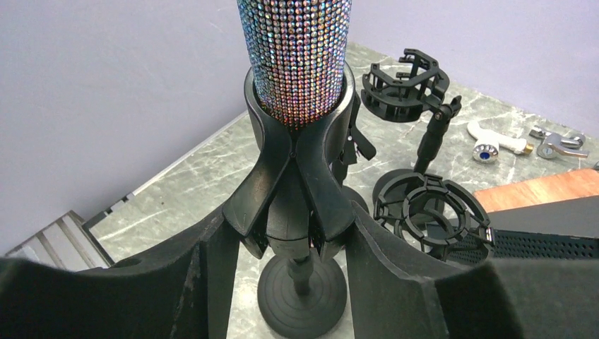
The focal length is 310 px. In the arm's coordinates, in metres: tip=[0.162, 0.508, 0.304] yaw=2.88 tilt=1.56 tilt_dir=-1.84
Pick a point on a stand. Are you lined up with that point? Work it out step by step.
Stand: at (300, 300)
Where the gripper would land if it went straight down: (293, 206)
Offset right in the image ~ -0.016 m (as if seen from straight overhead; perspective puts the point's pixel right of the landing spot)
Offset up in the image ~ 0.031 m (as if seen from straight overhead; perspective puts the point's pixel below the landing spot)
Image right, in the arm's axes = (cos(yaw), sin(yaw)) = (cos(2.88), sin(2.88)) = (-0.966, 0.259)
Image up, in the arm's axes = (-sin(yaw), cos(yaw)) = (-0.259, -0.966)
Move = offset right * image right + offset up * image up = -0.016 * (-0.966, 0.259) + 0.031 * (-0.259, -0.966) = (0.007, -0.034) m
Target = tip + move = (0.162, 0.508) + (0.007, -0.034) = (0.169, 0.474) m
Length of the move = sqrt(0.007**2 + (-0.034)**2) = 0.035 m
Lined up (within 0.02 m)? 0.035 >= 0.02, so no
